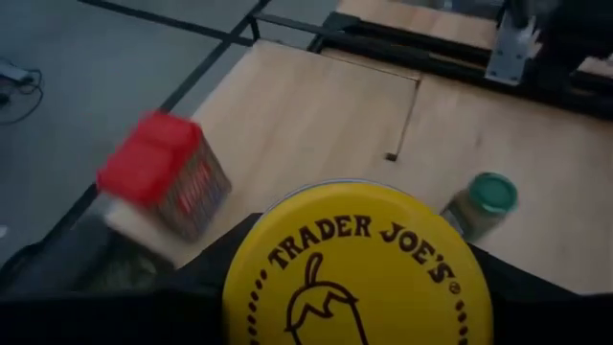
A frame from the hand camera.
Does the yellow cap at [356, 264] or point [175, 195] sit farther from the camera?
point [175, 195]

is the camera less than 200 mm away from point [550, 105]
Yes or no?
No

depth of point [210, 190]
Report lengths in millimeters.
236

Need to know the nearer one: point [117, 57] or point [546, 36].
point [546, 36]

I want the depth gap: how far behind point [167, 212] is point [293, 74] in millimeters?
141

